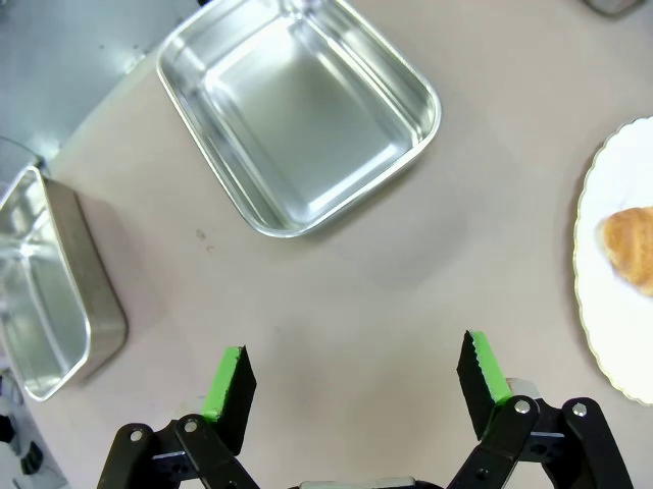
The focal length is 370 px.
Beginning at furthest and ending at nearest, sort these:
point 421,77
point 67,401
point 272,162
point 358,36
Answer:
point 67,401, point 272,162, point 358,36, point 421,77

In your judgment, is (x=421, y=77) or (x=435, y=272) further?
(x=435, y=272)

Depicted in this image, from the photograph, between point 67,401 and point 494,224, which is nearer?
point 494,224

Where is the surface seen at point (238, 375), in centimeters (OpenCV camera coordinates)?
(-3.1, 4.4, 12.1)

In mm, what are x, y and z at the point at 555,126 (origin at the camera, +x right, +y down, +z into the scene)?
(167, -90, 223)

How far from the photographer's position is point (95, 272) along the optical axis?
26.4 cm

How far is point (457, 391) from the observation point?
0.730 ft

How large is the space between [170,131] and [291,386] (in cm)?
22.4

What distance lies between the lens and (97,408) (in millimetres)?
276

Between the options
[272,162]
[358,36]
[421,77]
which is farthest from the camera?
[272,162]

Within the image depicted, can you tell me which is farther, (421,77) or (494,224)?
(494,224)

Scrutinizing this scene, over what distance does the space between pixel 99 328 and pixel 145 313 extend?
45 mm

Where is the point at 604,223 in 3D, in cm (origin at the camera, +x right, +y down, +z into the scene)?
(18.9, -1.8, 20.1)

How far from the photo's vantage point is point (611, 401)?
197mm

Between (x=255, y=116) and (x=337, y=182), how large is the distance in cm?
8.4

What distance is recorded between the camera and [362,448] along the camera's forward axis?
0.23 m

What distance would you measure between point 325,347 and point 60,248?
0.21 m

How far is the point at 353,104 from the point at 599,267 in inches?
8.17

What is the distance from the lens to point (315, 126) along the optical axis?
25.5 cm

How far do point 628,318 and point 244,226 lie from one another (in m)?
0.29

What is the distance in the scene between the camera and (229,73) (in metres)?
0.27

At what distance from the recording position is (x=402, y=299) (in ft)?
0.77

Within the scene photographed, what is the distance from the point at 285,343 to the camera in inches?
9.75
